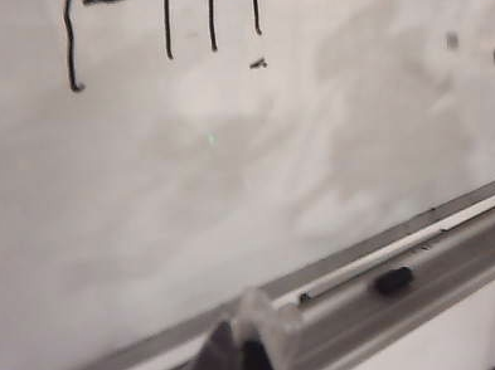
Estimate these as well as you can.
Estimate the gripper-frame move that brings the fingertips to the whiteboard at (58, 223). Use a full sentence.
In the end effector's own frame, reaching the whiteboard at (58, 223) takes a move of 12.0 cm to the left, 12.9 cm down and 18.2 cm forward.
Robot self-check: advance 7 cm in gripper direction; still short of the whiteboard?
yes
